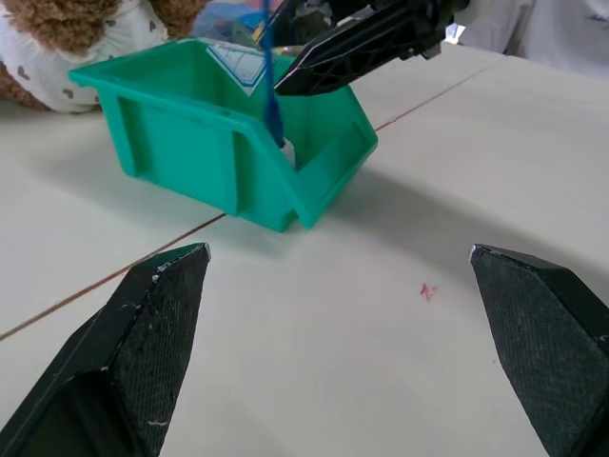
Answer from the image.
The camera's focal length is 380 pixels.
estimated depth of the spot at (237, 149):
0.20 m
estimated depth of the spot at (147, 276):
0.07 m
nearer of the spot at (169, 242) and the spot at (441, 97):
The spot at (169, 242)
